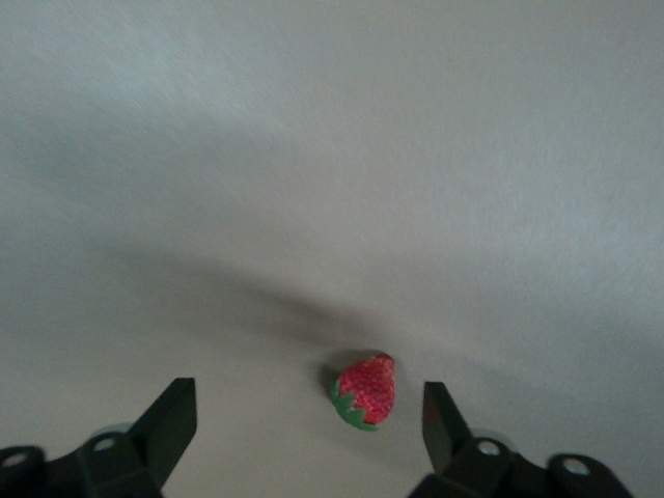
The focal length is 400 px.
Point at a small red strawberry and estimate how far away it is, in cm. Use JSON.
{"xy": [363, 391], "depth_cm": 18.7}
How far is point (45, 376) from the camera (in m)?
0.220
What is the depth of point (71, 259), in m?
0.207
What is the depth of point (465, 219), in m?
0.191
